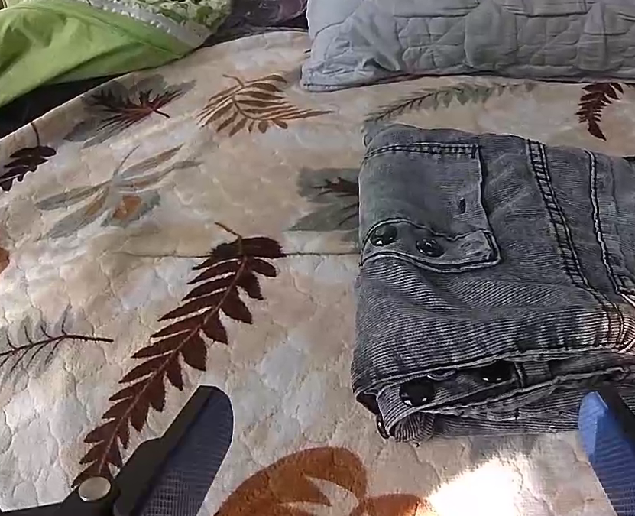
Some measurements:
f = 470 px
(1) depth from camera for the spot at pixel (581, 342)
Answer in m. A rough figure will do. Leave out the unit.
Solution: 0.17
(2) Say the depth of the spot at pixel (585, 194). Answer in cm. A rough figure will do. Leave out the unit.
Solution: 26
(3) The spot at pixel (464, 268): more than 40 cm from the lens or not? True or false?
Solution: false
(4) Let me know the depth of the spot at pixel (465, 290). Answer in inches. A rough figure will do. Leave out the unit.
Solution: 8
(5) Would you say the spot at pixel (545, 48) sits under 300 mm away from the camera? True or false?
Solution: false
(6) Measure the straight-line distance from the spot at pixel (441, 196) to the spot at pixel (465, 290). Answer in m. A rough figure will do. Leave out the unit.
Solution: 0.08
